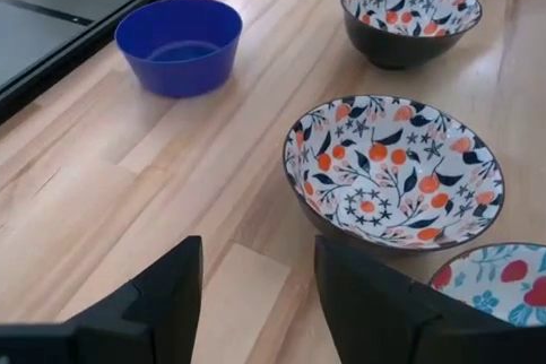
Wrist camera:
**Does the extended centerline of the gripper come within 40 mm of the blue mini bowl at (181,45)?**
No

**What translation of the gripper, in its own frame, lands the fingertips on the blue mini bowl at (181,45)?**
Left by 62 mm / up by 69 mm / forward by 330 mm

